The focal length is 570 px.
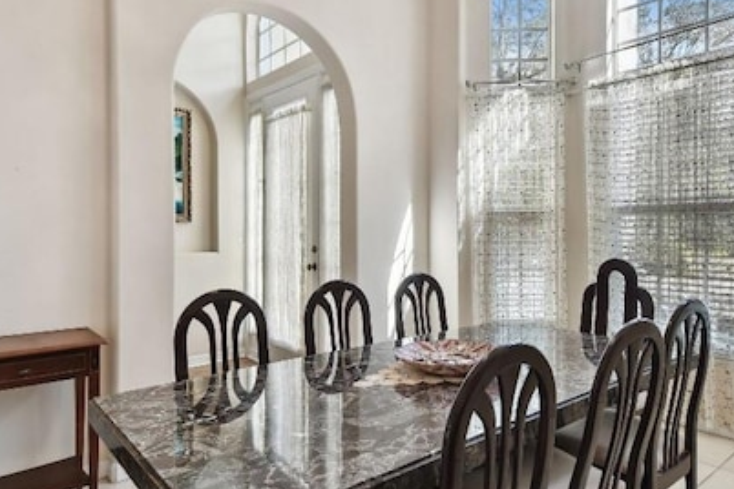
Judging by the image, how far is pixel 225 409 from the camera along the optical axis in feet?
5.56

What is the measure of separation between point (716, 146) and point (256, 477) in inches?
118

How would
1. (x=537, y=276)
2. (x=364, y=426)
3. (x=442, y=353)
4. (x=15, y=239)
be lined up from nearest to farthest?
(x=364, y=426)
(x=442, y=353)
(x=15, y=239)
(x=537, y=276)

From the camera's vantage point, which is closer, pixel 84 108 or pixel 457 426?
pixel 457 426

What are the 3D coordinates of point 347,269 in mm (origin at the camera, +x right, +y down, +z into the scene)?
(-117, 158, 3837)

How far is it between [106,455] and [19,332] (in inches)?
28.9

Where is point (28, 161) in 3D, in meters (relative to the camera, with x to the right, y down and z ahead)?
(-1.52, -0.38, 2.65)

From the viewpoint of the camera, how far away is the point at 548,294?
3.86 metres

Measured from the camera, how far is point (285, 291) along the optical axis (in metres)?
4.94

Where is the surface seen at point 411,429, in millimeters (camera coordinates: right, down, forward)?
(122, 481, 1503)

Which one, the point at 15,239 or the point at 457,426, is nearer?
the point at 457,426

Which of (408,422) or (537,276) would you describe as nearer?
(408,422)

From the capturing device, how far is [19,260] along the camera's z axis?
2658 mm

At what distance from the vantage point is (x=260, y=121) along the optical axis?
17.0 feet

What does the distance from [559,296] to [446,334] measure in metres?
1.42

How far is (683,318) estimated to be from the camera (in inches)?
65.2

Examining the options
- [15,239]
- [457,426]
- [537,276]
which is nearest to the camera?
[457,426]

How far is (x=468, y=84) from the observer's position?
12.9ft

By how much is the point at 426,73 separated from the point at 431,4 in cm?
52

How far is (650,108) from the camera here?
3280mm

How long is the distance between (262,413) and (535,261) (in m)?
2.69

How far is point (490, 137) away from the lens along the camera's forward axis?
392 centimetres

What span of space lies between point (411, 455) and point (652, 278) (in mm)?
2618
